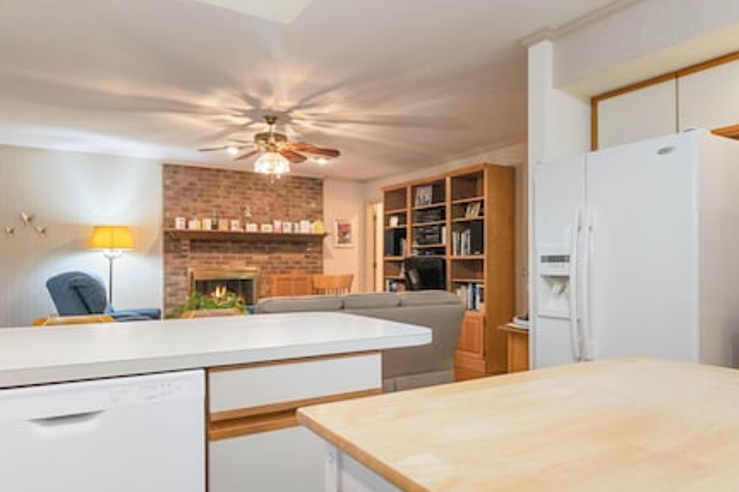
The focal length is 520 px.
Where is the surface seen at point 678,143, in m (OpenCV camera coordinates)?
(1.34, -0.44, 2.30)

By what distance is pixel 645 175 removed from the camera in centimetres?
240

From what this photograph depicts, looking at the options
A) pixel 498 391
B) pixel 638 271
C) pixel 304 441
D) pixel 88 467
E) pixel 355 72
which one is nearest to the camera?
pixel 498 391

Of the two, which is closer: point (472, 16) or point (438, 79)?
point (472, 16)

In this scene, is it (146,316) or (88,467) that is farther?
(146,316)

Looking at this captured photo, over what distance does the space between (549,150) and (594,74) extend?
1.45 feet

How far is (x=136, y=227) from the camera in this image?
21.6 feet

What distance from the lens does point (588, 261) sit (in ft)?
8.46

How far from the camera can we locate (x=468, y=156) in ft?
21.2

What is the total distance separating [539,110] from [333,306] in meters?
1.80

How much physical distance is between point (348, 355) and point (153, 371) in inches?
22.4

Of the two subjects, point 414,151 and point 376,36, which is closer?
point 376,36

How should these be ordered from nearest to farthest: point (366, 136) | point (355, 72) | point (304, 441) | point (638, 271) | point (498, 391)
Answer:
point (498, 391) → point (304, 441) → point (638, 271) → point (355, 72) → point (366, 136)

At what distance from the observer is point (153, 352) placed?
4.38ft

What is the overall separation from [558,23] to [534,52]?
0.24m

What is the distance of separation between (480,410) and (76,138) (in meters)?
5.90

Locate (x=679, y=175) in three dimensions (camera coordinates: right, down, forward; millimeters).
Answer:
(1335, -297, 2269)

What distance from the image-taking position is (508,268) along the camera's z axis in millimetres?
5592

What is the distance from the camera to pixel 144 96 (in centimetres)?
418

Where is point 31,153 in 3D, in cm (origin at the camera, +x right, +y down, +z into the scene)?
(-388, -104, 617)

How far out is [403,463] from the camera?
66 centimetres

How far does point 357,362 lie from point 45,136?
535 cm

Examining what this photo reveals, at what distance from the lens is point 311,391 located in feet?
4.97
